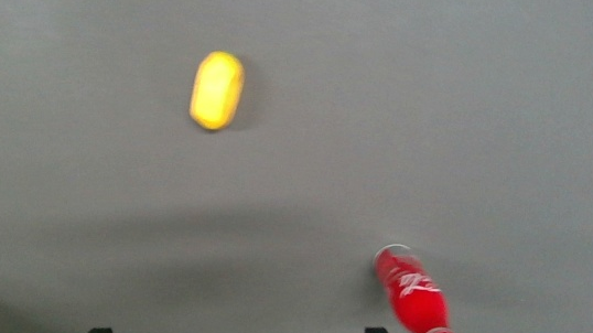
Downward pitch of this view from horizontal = 78 deg
